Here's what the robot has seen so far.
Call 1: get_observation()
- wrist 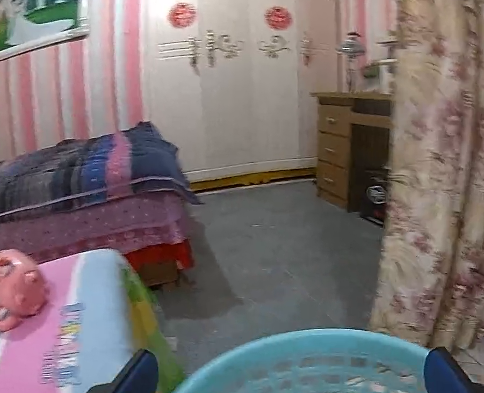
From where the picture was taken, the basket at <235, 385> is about 10 inches away.
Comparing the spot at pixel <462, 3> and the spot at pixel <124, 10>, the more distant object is the spot at pixel <124, 10>.
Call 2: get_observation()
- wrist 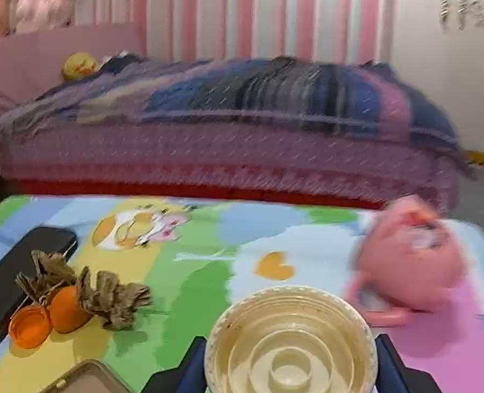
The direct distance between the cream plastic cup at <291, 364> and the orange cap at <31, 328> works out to 9 inches.
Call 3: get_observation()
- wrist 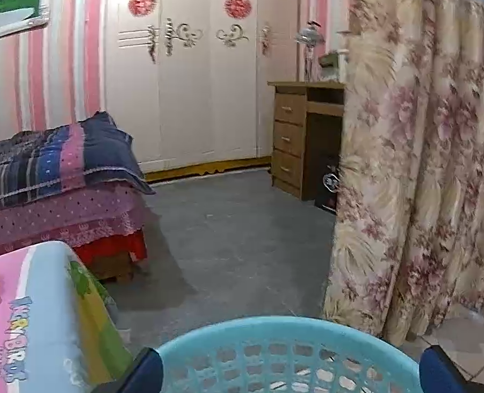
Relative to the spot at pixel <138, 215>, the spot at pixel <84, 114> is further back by 63 inches.
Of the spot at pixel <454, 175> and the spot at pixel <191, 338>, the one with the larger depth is the spot at pixel <454, 175>.
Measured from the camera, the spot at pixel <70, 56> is 97 inches away.
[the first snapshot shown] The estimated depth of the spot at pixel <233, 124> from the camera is 100 inches.
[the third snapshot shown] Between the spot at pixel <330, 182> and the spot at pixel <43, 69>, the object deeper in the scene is the spot at pixel <43, 69>.
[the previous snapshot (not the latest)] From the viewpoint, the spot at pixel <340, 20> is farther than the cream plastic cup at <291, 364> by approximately 91 inches.
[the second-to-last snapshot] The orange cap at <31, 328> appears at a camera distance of 9 inches.
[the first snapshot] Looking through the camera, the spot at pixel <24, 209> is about 38 inches away.
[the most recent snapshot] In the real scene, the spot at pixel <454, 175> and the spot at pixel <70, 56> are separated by 117 inches, point to point.
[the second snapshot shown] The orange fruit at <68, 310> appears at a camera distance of 9 inches.
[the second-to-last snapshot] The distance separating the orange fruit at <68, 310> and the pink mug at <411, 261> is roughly 10 inches.
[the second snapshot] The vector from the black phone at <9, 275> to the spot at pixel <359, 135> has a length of 35 inches.
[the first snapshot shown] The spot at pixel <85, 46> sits 100 inches from the camera.
